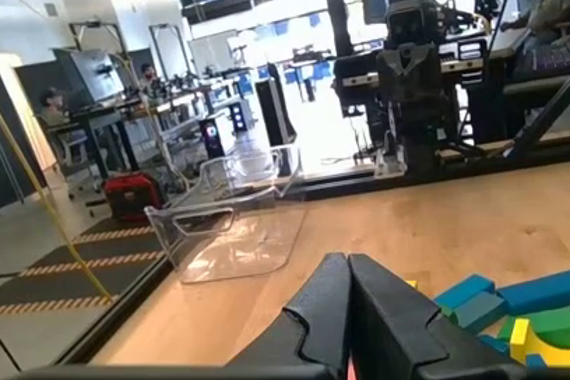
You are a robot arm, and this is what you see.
remaining fingertip advance to the dark blue block at (475,285) ... 263 mm
the dark blue block at (475,285) alignment move from the tool axis ... 142 mm right, 156 mm down
